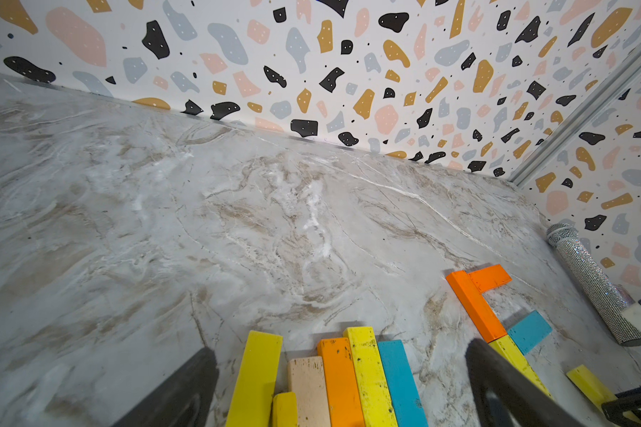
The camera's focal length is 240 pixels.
Say how far the tool tip is from the blue block at (406,401). Answer in cm. Number only.
16.9
Suppose you drive the end effector forward by 7 cm. Would you still come up short of the deep yellow block at (254,387)?
nope
sideways + vertical offset from gripper axis to the deep yellow block at (254,387)
Answer in cm. Number only. Count right and down as positive.
(-6.0, +10.2)
